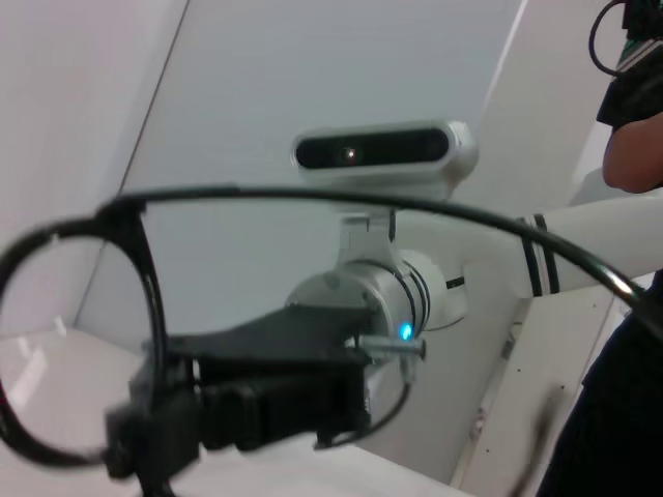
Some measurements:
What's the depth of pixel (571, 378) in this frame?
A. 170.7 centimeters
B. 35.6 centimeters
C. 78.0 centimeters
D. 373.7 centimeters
A

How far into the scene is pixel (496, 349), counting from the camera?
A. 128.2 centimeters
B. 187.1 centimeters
B

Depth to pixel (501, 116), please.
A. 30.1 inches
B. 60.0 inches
B

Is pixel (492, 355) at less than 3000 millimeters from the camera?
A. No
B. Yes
B

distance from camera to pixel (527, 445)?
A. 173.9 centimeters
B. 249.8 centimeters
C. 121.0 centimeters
A

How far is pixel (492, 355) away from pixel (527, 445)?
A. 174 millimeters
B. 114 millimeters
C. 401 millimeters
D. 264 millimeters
D

